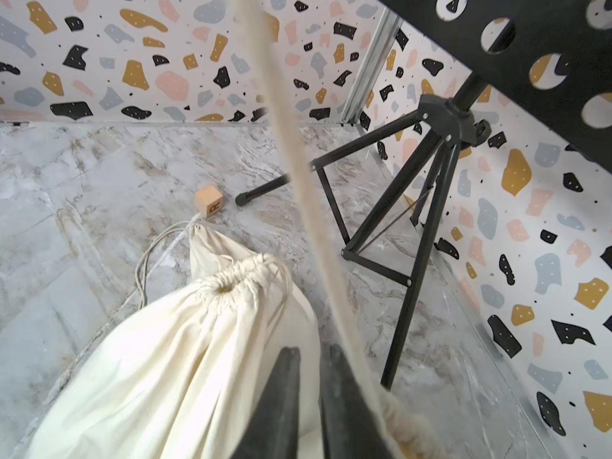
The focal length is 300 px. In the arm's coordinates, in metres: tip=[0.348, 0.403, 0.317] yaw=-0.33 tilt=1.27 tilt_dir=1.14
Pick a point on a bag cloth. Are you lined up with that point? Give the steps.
Bag cloth: pixel (162, 397)
Where the gripper would land if lowered straight down: below the picture
Error right in the picture ≈ -0.050 m
Error up in the picture ≈ 0.003 m
Picture right, in the arm's axes = (cos(yaw), sin(yaw)) = (cos(-0.33), sin(-0.33)) = (0.946, -0.324)
Picture up, in the arm's axes = (-sin(yaw), cos(yaw)) = (0.324, 0.946)
Move = error right × picture right + error up × picture up = -0.050 × (0.946, -0.324) + 0.003 × (0.324, 0.946) = (-0.046, 0.019) m
Goal = tip + move = (0.348, 0.403) + (-0.046, 0.019) = (0.302, 0.422) m
Length of the move = √((-0.046)² + 0.019²) = 0.050 m
Lined up (within 0.02 m)? 0.050 ≥ 0.02, so no
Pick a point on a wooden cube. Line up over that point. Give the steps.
Wooden cube: pixel (209, 197)
Where the gripper would land if lowered straight down: below the picture
Error right in the picture ≈ -0.084 m
Error up in the picture ≈ 0.272 m
Picture right, in the arm's axes = (cos(yaw), sin(yaw)) = (cos(-0.33), sin(-0.33)) = (0.946, -0.324)
Picture up, in the arm's axes = (-sin(yaw), cos(yaw)) = (0.324, 0.946)
Move = error right × picture right + error up × picture up = -0.084 × (0.946, -0.324) + 0.272 × (0.324, 0.946) = (0.009, 0.285) m
Goal = tip + move = (0.348, 0.403) + (0.009, 0.285) = (0.357, 0.688) m
Length of the move = √(0.009² + 0.285²) = 0.285 m
Lined up before moving (within 0.02 m)? 0.285 ≥ 0.02, so no
